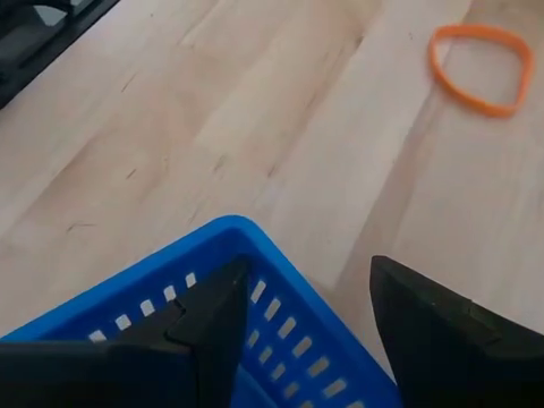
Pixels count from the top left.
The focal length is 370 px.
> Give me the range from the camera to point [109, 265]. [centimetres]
approx. 15.7 cm
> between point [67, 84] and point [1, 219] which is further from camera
point [67, 84]
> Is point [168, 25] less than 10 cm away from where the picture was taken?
no
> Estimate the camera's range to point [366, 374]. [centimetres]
approx. 9.8 cm
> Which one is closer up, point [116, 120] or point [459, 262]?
point [459, 262]
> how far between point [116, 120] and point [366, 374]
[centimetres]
approx. 16.7 cm
